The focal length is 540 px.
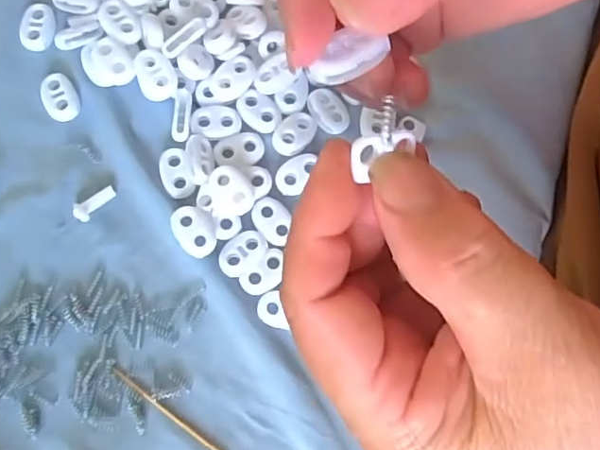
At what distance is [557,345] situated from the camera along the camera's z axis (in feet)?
0.396

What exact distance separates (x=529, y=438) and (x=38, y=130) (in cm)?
21.7

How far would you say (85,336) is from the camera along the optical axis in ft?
0.708

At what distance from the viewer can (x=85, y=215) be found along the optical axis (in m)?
0.222

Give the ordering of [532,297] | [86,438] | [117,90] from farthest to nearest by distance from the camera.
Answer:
[117,90]
[86,438]
[532,297]

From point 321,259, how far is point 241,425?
11.7 centimetres

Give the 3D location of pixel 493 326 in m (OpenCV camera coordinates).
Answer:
(0.042, 0.022, 0.124)

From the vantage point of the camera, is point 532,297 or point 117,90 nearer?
point 532,297

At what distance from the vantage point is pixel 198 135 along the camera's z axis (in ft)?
0.756

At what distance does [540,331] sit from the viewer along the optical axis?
0.399 feet

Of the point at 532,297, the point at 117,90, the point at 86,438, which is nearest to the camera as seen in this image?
the point at 532,297

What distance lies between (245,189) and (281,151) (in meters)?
0.026

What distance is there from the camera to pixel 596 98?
0.241 meters

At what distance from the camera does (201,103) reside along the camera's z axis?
0.235m

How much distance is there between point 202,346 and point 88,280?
0.056 metres

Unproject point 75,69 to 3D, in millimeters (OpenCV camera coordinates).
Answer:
(-102, -70, 233)

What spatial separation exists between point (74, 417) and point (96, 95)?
138mm

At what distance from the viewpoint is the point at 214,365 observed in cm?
22.2

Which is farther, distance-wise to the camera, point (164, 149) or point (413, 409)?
point (164, 149)

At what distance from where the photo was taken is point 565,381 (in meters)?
0.121

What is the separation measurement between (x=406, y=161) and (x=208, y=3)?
147 mm

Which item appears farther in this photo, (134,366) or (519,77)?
(519,77)

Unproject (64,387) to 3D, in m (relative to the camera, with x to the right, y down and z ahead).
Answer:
(-0.096, 0.066, 0.212)
